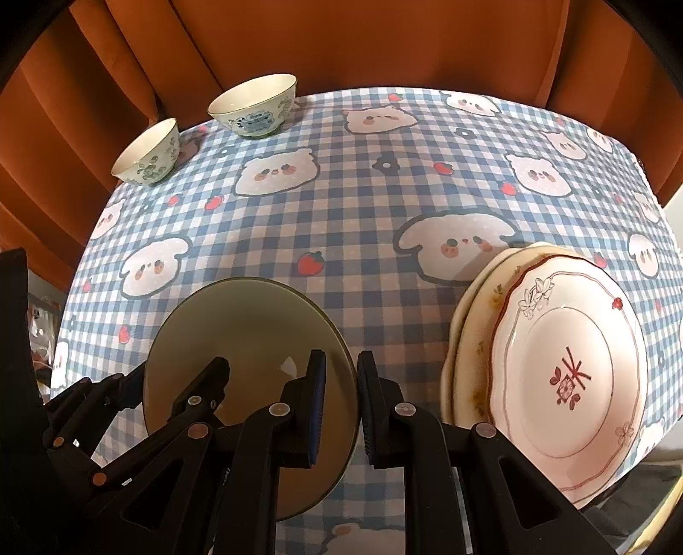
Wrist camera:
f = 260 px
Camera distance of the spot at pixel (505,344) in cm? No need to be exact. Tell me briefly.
13 centimeters, roughly.
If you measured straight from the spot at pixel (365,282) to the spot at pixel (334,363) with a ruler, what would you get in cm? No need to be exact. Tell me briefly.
11 centimeters
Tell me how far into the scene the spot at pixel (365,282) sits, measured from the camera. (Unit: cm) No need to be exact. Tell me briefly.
Close to 21 centimeters.
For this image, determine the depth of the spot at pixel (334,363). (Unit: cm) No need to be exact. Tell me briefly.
Roughly 11 centimeters from the viewpoint.
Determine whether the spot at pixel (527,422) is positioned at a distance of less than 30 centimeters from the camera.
Yep
